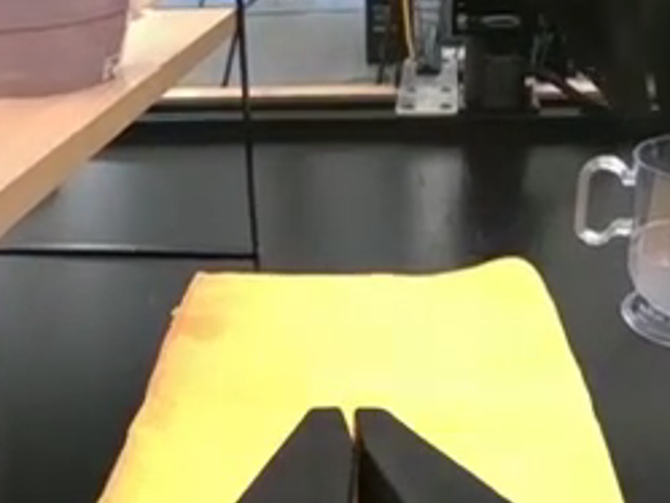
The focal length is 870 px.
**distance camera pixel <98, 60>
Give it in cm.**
32 centimeters

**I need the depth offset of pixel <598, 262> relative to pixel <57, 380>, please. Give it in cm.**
10 centimeters

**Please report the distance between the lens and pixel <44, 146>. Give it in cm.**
26 centimeters

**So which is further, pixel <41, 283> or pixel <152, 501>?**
pixel <41, 283>

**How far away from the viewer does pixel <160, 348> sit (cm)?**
43 centimeters

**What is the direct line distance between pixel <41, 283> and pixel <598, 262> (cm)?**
32 centimeters

